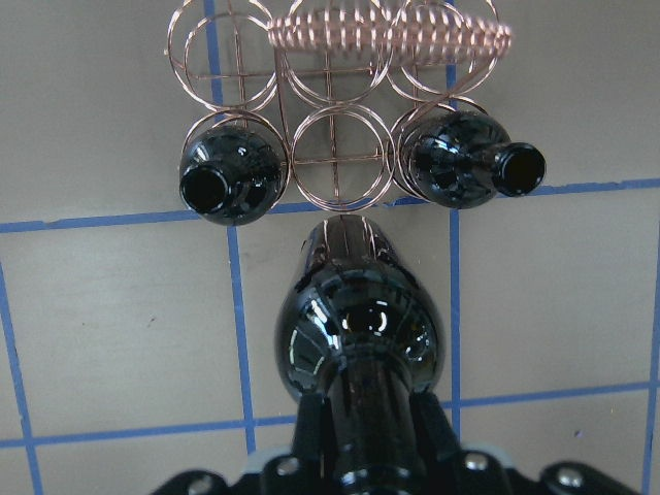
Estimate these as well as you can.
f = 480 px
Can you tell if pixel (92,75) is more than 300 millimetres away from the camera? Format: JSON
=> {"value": true}
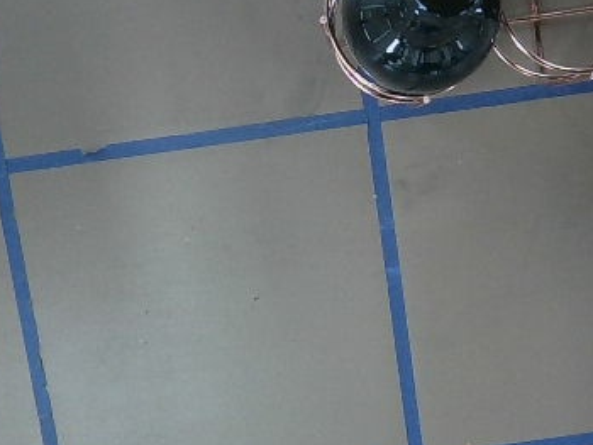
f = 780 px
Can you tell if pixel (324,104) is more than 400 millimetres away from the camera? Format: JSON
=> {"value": true}
